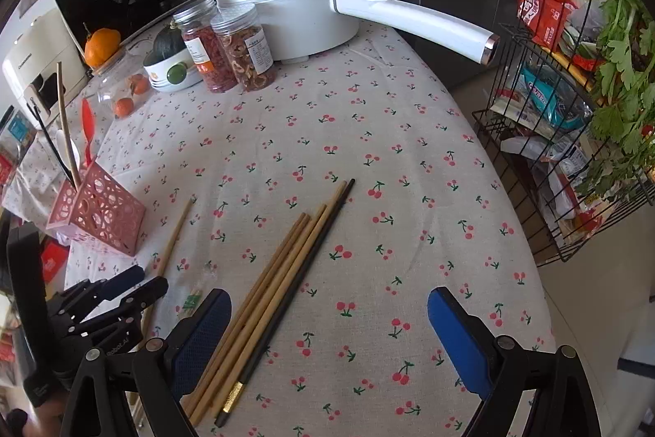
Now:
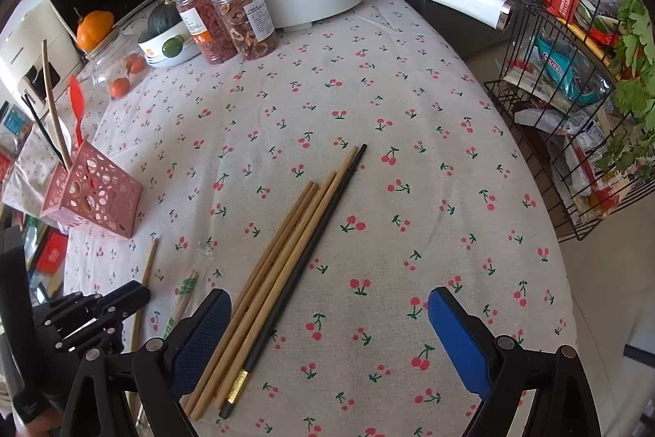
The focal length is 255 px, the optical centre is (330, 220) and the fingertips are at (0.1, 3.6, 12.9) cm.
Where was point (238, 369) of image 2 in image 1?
[234, 381]
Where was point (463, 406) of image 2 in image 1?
[443, 418]
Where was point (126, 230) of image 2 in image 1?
[129, 249]
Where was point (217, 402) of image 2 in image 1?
[213, 411]
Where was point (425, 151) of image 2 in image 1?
[409, 185]
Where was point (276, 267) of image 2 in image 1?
[270, 290]
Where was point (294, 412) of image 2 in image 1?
[285, 421]
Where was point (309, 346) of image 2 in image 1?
[299, 361]
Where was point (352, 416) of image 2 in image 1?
[338, 426]
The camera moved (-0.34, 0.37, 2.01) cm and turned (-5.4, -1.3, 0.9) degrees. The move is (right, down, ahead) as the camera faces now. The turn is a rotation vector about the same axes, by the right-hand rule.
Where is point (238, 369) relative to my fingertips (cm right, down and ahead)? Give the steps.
Same point in image 1: (234, 381)
Lens distortion: too large to triangulate
Estimated depth ≈ 15.1 cm
Right of the camera ≈ -6.6 cm
Down from the camera ≈ 10.6 cm
Offset = (right, down, depth) - fingertips = (-6.6, 10.6, 15.1) - (0.1, 3.6, 12.9) = (-6.7, 7.0, 2.2) cm
Between the fingers? no
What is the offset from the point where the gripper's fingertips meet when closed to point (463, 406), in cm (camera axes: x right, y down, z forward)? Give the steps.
Same point in image 1: (443, 418)
Lens distortion: too large to triangulate
Estimated depth ≈ 12.0 cm
Right of the camera ≈ 9.0 cm
Down from the camera ≈ 12.6 cm
Offset = (right, down, depth) - fingertips = (9.0, 12.6, 12.0) - (0.1, 3.6, 12.9) = (8.9, 9.0, -0.9) cm
Between the fingers? no
